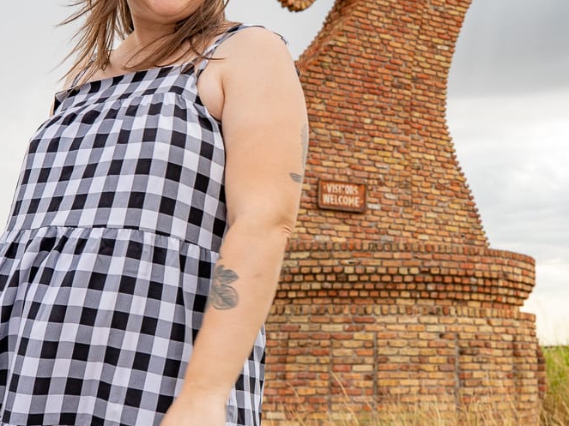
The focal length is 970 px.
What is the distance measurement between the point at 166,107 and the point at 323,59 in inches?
351

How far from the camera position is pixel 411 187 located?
10.8 meters

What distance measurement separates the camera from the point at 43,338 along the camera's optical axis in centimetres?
166

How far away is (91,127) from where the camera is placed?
6.00 ft

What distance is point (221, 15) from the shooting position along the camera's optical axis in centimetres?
192

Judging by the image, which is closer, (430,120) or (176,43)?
(176,43)

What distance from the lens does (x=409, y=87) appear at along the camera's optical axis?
36.0 feet

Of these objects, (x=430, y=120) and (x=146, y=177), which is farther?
(x=430, y=120)

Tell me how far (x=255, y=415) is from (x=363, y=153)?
8.90 m

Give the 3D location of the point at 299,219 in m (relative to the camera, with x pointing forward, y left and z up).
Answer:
(10.44, -0.16, -0.07)

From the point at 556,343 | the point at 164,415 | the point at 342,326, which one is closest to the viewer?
the point at 164,415

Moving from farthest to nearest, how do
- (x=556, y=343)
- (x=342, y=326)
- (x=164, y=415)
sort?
(x=556, y=343) → (x=342, y=326) → (x=164, y=415)

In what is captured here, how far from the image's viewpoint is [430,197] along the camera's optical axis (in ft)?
35.7

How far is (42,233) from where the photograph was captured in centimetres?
175

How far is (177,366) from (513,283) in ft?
24.2

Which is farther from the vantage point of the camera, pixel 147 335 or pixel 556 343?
pixel 556 343

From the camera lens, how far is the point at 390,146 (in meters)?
10.7

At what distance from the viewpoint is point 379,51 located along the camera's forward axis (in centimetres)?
1082

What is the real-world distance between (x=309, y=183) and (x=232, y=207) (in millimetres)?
8565

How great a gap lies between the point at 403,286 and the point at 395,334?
15.6 inches

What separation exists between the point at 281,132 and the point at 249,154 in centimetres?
7

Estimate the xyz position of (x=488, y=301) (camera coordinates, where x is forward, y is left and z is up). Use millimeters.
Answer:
(8493, -1793, -779)

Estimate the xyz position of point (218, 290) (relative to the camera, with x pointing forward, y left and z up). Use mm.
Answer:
(1557, 102, -120)
